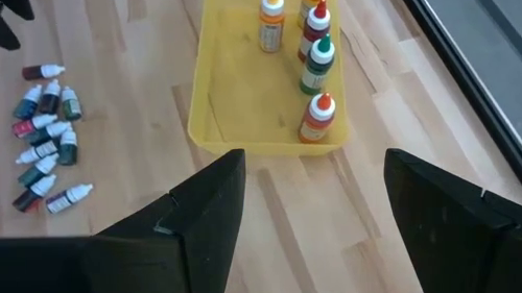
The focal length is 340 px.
Given that the tray at (270,70) won't move, must the vials at (47,137) go left or right to reach it?
right
Vertical direction only, in the image: which way is the tray at (270,70) from the vials at (47,137), up or down?
up
